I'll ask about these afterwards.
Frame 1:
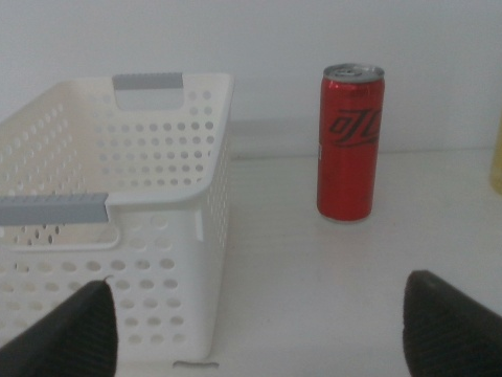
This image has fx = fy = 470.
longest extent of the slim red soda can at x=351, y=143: 15 centimetres
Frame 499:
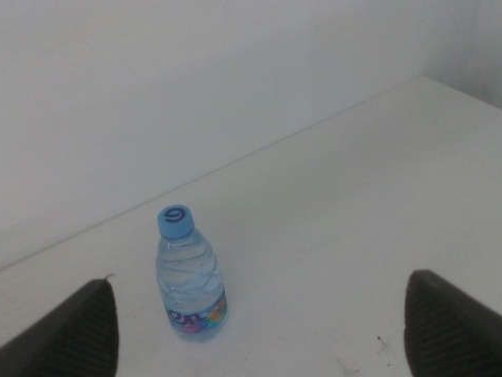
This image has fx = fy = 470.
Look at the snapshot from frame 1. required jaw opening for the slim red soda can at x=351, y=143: 5 centimetres
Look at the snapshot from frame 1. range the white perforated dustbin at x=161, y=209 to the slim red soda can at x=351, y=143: 24 centimetres
